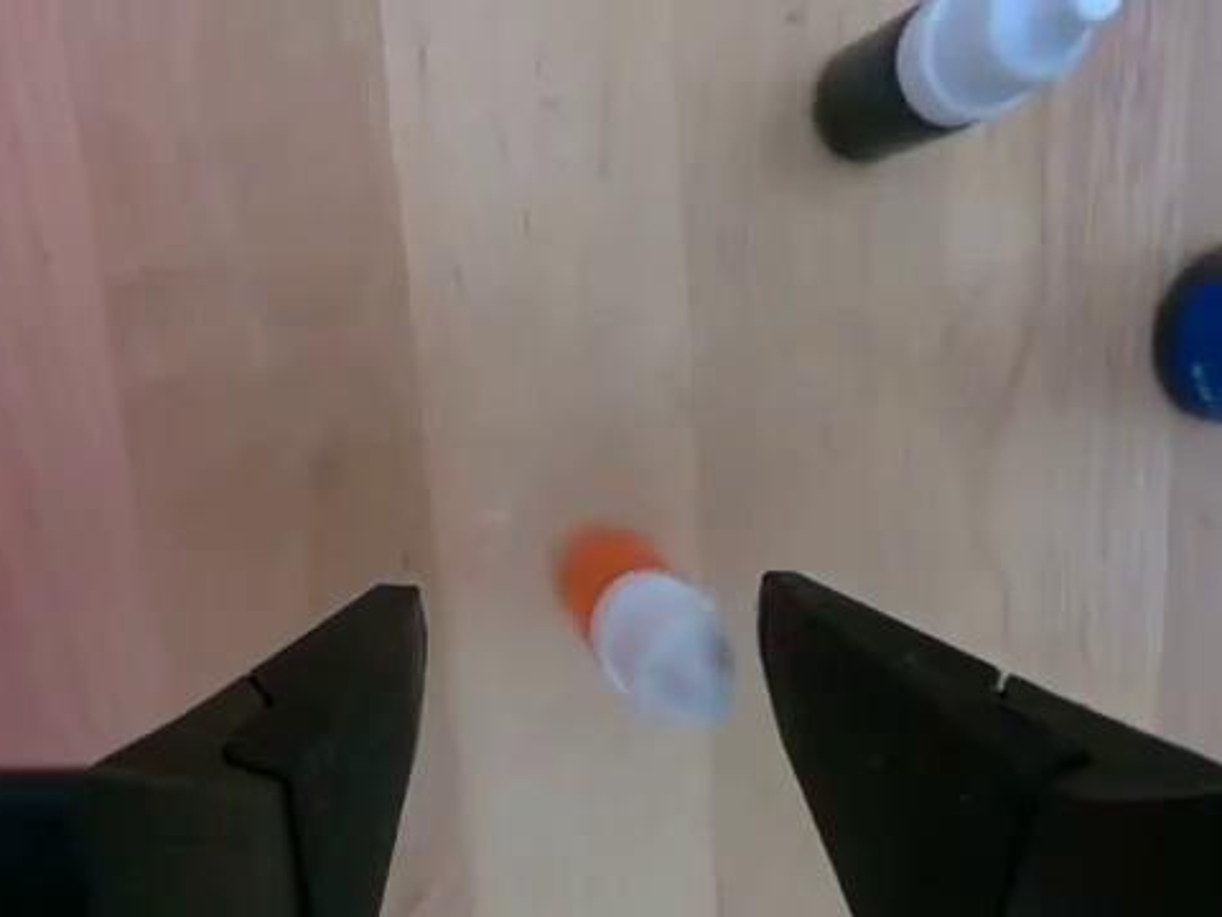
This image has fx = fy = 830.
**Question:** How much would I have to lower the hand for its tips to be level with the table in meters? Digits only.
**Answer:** 0.038

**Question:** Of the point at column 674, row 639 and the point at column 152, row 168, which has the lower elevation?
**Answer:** point at column 152, row 168

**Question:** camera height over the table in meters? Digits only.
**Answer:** 0.141

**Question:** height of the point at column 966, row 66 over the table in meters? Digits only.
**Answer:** 0.039

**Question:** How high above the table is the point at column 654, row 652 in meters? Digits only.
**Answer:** 0.040

